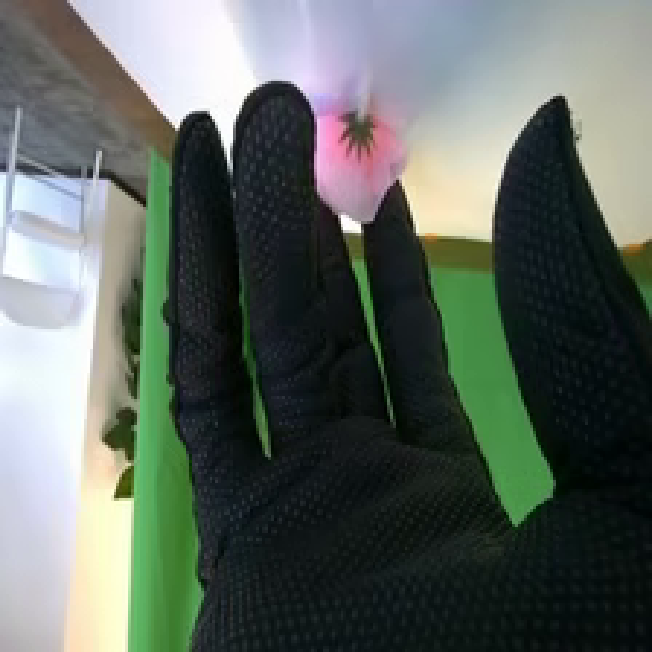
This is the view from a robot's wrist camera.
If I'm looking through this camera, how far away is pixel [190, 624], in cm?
76.8 cm

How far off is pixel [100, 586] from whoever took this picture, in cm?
264.8 cm

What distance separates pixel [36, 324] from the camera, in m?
2.395 m

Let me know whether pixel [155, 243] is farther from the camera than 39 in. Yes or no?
no

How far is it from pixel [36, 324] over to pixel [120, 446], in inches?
30.7 in

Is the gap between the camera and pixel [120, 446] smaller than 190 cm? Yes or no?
no

